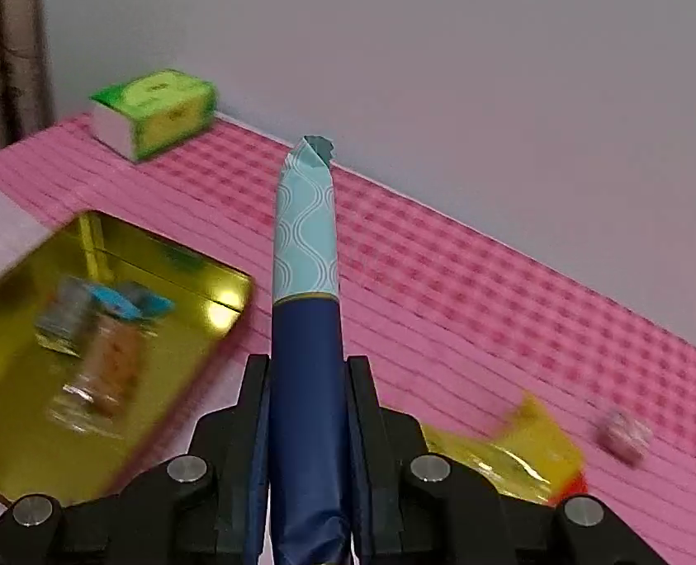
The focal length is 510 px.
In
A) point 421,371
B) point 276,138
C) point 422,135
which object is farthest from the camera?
point 276,138

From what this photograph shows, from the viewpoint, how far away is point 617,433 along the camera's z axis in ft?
1.185

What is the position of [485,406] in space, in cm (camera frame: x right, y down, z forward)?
(10.9, 9.9, 38.5)

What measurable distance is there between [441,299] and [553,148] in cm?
18.9

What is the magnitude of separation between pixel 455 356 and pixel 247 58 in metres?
0.441

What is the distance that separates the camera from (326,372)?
103mm

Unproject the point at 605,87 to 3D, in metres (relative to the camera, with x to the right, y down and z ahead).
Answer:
(0.244, -0.176, 0.404)

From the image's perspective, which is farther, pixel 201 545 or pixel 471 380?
pixel 471 380

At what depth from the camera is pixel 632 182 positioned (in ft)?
1.440

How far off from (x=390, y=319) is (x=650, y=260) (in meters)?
0.289

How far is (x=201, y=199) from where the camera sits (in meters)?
0.509

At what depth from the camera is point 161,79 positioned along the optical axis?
1.858 feet

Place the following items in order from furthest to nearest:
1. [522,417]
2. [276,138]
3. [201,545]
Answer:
[276,138] → [522,417] → [201,545]

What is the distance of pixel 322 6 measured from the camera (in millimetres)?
499

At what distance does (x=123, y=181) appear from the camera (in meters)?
0.507

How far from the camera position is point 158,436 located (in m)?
0.285

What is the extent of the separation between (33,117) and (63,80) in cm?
12.4

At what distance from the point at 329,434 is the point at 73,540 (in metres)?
0.051

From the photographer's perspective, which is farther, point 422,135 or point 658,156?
point 422,135

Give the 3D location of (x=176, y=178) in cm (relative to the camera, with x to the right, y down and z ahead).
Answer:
(-18.9, -11.3, 52.8)

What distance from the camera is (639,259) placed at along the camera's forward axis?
474mm

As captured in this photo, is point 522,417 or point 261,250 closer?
point 522,417

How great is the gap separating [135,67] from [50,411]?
59.7 cm
